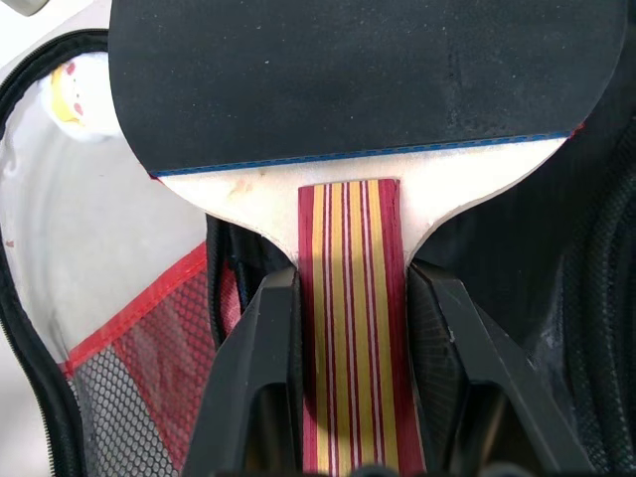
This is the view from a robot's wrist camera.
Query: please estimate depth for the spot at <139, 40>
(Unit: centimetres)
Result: ~10.7 cm
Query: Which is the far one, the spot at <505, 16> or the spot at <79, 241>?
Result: The spot at <79, 241>
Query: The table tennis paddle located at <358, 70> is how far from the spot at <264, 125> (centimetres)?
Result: ~2.7 cm
